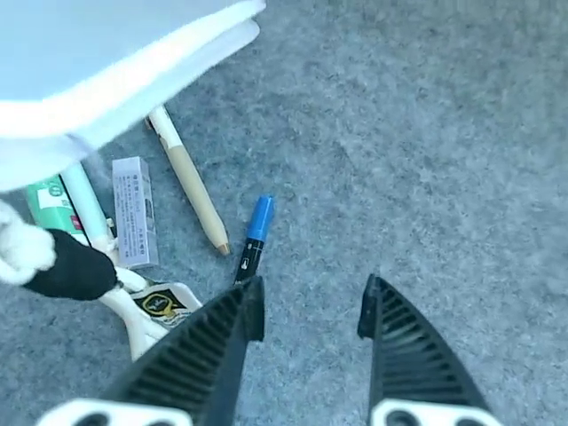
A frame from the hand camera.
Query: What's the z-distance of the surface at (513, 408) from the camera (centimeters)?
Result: 20.9
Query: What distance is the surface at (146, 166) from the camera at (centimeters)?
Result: 22.8
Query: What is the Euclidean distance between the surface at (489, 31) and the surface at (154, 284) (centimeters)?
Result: 24.6
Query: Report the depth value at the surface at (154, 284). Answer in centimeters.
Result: 20.7
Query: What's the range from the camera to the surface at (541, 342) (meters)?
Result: 0.215
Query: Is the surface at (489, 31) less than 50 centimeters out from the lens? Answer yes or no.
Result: yes
